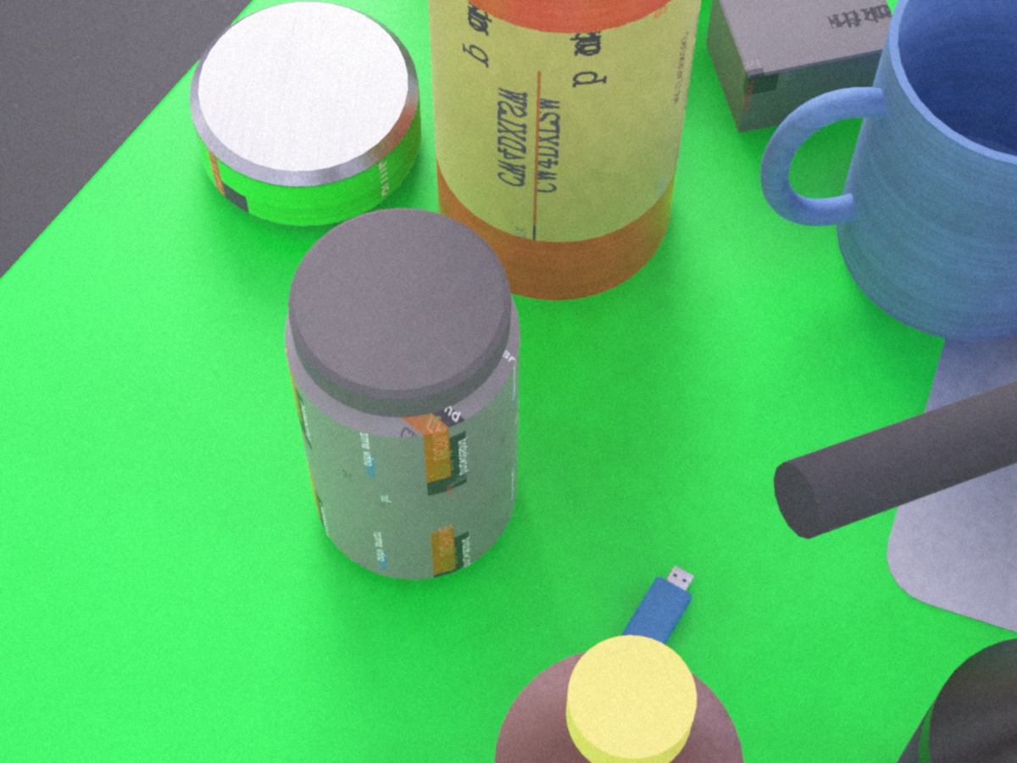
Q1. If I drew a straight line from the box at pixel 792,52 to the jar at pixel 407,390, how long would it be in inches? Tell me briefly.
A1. Best guess: 10.0in.

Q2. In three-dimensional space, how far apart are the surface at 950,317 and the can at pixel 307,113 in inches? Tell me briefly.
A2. Somewhere around 9.6in.

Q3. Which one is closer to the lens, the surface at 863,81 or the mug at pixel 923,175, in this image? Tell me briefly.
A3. Going with the mug at pixel 923,175.

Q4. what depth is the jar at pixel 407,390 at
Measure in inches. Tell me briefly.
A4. Roughly 21.4in from the viewpoint.

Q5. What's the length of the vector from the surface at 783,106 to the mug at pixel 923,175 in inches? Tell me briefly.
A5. Estimated: 4.5in.

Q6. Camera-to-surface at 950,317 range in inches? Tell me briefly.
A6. About 27.2in from the camera.

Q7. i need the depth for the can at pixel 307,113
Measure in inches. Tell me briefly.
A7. The depth is 27.8in.

